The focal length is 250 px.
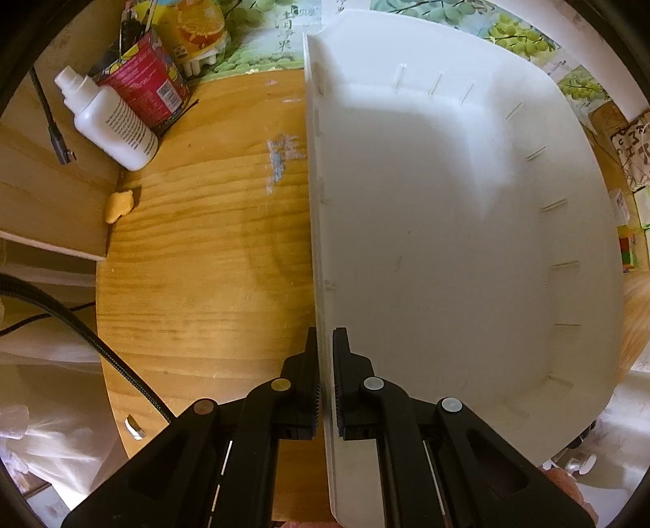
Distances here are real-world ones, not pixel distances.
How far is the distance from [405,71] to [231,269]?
24.6 centimetres

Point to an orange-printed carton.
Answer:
(195, 32)

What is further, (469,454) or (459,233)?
(459,233)

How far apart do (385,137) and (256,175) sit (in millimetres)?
116

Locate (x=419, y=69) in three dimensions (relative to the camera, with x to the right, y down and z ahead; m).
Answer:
(0.093, -0.199, 0.172)

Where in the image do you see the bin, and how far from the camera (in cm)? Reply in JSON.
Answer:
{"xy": [466, 243], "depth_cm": 18.2}

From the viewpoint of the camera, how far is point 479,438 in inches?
1.98

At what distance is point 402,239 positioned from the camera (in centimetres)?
18.3

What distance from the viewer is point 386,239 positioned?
183mm

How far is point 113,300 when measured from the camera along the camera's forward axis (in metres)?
0.175

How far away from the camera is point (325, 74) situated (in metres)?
0.182

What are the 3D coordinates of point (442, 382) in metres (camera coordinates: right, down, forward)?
(0.092, 0.088, 0.169)

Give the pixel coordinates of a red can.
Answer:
(146, 85)

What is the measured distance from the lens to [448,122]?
200 mm

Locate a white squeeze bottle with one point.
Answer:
(109, 121)

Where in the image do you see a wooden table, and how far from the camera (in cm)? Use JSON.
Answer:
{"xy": [195, 252], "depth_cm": 18.3}

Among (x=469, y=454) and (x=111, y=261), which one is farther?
(x=111, y=261)

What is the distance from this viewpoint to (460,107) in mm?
203

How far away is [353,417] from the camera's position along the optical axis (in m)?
0.069

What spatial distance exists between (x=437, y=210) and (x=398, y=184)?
0.039 m

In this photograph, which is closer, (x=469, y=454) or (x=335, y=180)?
(x=469, y=454)

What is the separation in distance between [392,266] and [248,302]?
111 millimetres
